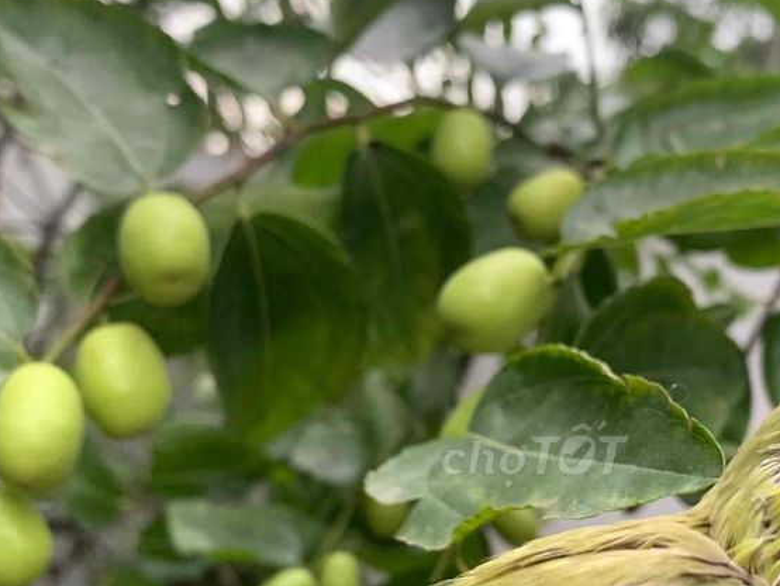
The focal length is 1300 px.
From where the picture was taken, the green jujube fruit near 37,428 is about 22.7 cm away.
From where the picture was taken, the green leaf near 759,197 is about 21.1 cm away.
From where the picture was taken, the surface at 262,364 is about 28.0 cm away.
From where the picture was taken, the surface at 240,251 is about 27.2 cm away.
